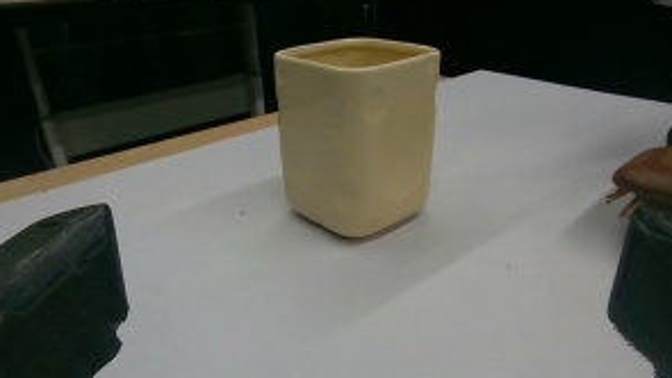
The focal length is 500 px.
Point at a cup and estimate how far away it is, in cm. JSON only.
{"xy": [354, 83], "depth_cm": 26.2}
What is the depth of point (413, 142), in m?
0.303
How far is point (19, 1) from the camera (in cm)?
99.0
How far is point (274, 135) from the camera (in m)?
0.504
